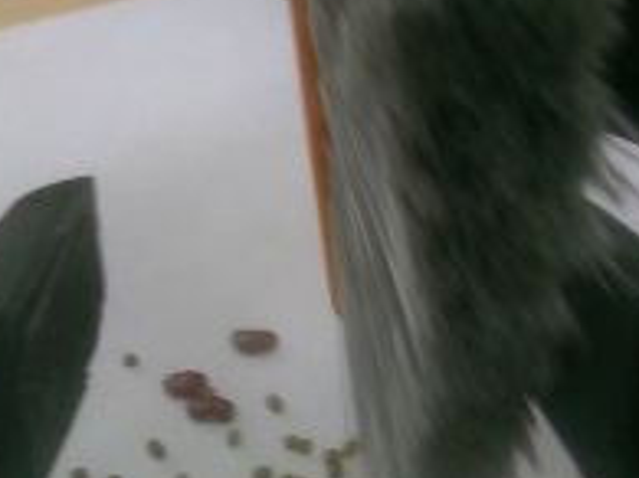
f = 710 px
Which object, pixel (309,204) or pixel (103,1), has more distance to the camera?
pixel (103,1)
If you measured from the camera, would pixel (286,469) or pixel (31,273) be closer?
pixel (31,273)
Of pixel (152,289) and pixel (135,73), which one is farther from the camera?
pixel (135,73)
Depth to pixel (191,240), please. I need it in m.
0.295 m
Find the distance between pixel (309,204) and pixel (286,469). I need it in m.
0.142 m
What is the true 3D distance from pixel (135,73) to pixel (103,1)? I need it in m.
0.156 m
